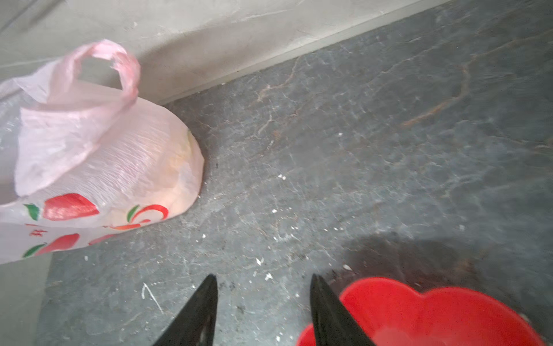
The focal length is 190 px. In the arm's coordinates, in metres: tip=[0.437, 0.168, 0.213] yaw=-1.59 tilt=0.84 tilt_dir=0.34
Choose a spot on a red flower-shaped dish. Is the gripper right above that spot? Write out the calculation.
Red flower-shaped dish: pixel (450, 316)
Where the gripper would land: (314, 253)
Offset right in the picture: about 0.129 m
Offset up in the picture: about -0.049 m
Picture right, in the arm's axes = (cos(yaw), sin(yaw)) = (cos(-1.59), sin(-1.59)) = (-0.019, -1.000)
Picture up, in the arm's axes = (-sin(yaw), cos(yaw)) = (1.000, -0.019)
Move = offset right * picture right + offset up * picture up = 0.129 * (-0.019, -1.000) + (-0.049) * (1.000, -0.019) = (-0.051, -0.128) m
Goal = tip + move = (0.437, 0.168) + (-0.051, -0.128) = (0.386, 0.040) m
Distance to move = sqrt((-0.051)^2 + (-0.128)^2) = 0.138 m
Lined up (within 0.02 m)? 0.138 >= 0.02, so no
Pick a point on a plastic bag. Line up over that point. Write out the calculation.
Plastic bag: pixel (102, 159)
Where the gripper would land: (314, 253)
Offset right in the picture: about -0.187 m
Offset up in the picture: about 0.093 m
Picture right, in the arm's axes = (cos(yaw), sin(yaw)) = (cos(-1.59), sin(-1.59)) = (-0.019, -1.000)
Picture up, in the arm's axes = (-sin(yaw), cos(yaw)) = (1.000, -0.019)
Move = offset right * picture right + offset up * picture up = -0.187 * (-0.019, -1.000) + 0.093 * (1.000, -0.019) = (0.097, 0.185) m
Goal = tip + move = (0.437, 0.168) + (0.097, 0.185) = (0.534, 0.353) m
Distance to move = sqrt(0.097^2 + 0.185^2) = 0.209 m
Already lined up (within 0.02 m)? 0.209 >= 0.02, so no
